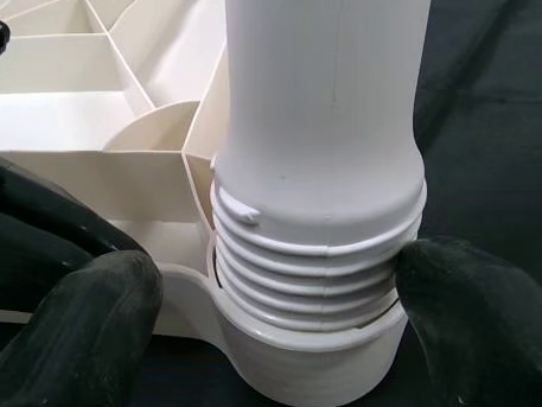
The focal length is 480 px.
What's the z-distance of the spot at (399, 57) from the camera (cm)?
About 8.4 centimeters.
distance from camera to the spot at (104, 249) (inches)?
About 5.0 inches.
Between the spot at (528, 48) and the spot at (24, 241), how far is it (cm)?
About 29.6 centimeters.
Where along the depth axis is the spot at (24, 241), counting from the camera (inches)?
About 4.6 inches.
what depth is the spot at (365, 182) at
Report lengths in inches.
About 3.6 inches.
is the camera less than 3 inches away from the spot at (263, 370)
No.
